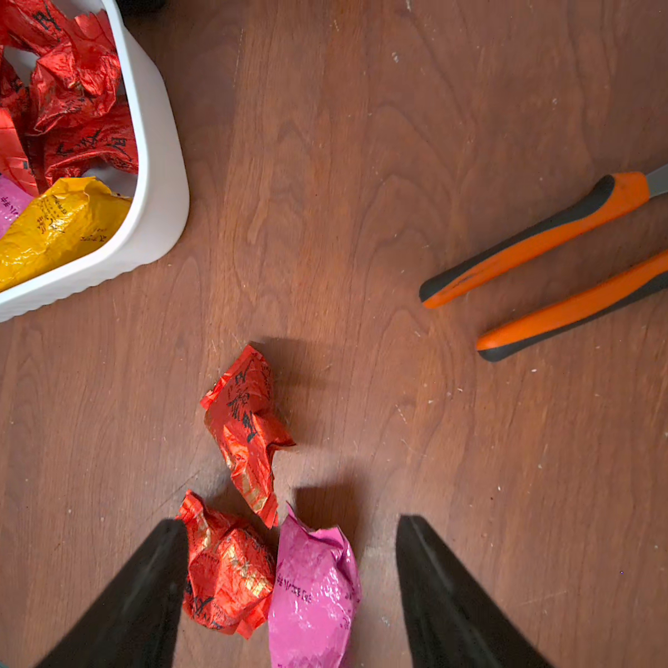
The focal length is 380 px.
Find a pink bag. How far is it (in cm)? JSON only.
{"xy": [317, 578], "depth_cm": 19.2}
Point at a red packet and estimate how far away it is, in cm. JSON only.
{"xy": [242, 423], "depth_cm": 19.7}
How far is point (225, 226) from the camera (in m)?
0.254
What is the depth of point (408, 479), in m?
0.220
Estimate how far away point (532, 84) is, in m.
0.200
